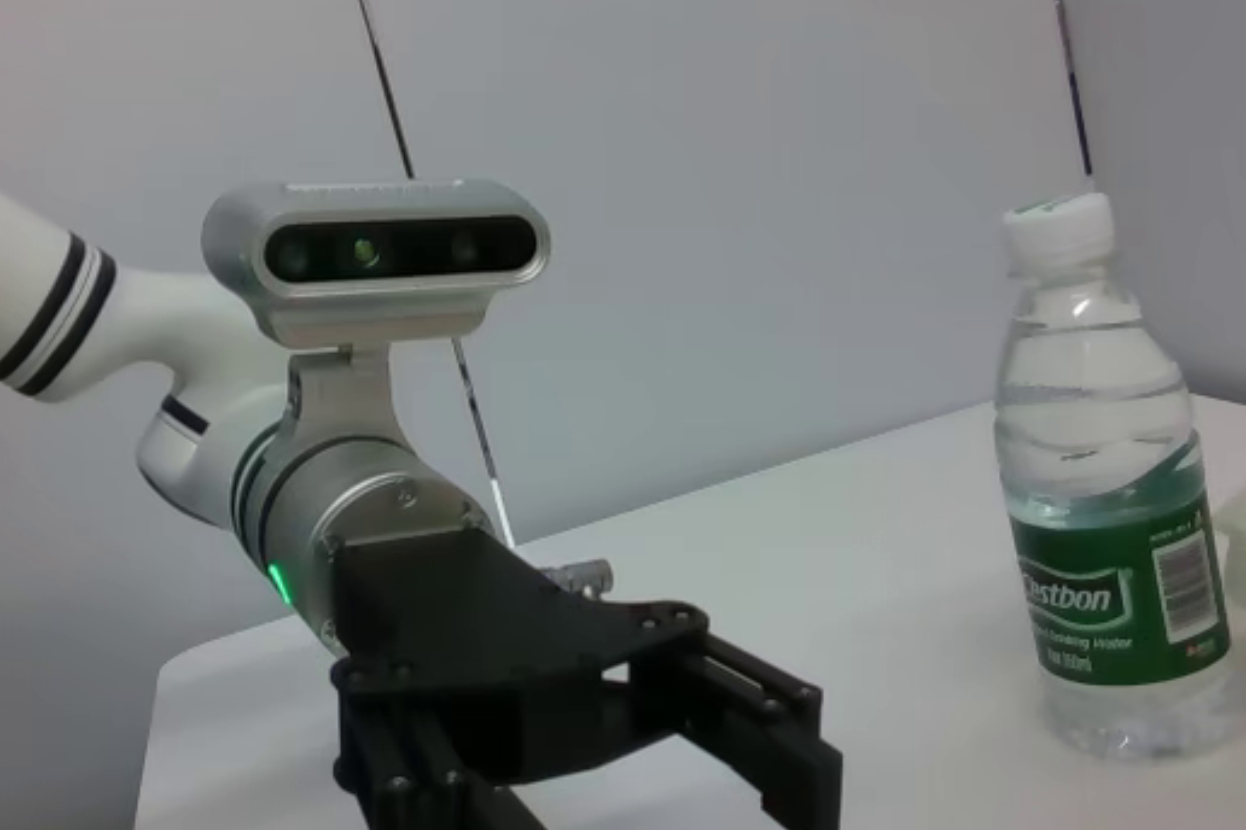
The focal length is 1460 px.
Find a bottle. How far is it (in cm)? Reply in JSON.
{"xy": [1095, 408], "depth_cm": 44.3}
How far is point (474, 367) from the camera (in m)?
0.87
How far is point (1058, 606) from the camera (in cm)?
46.1
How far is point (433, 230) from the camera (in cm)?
40.1
